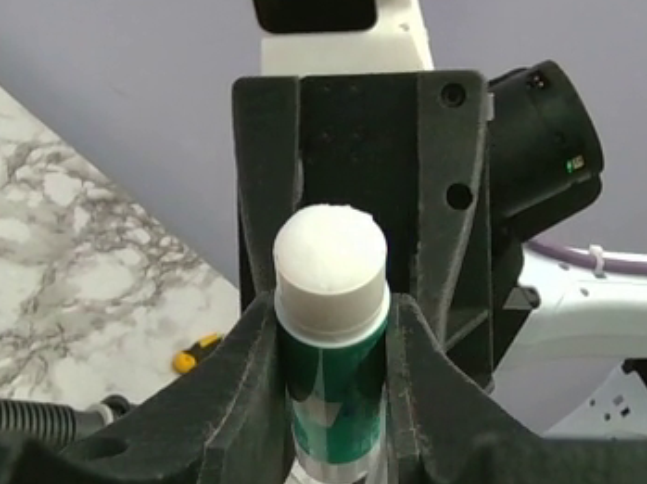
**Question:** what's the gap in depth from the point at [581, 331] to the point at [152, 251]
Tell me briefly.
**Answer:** Roughly 0.435 metres.

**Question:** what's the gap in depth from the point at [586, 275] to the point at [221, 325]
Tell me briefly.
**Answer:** Roughly 0.421 metres.

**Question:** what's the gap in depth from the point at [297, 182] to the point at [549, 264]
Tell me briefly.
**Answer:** Roughly 0.171 metres.

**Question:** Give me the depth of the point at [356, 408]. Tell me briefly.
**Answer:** About 0.135 metres from the camera.

